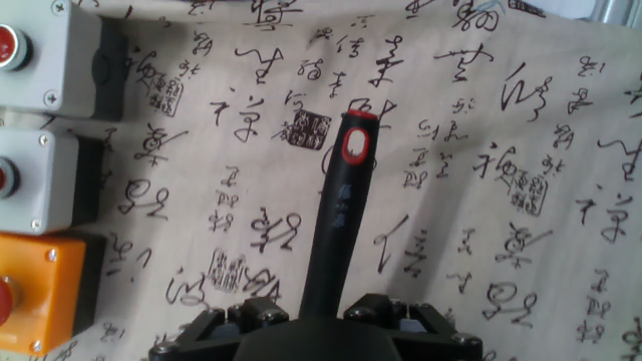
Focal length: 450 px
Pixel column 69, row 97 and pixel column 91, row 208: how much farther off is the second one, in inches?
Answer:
2.4
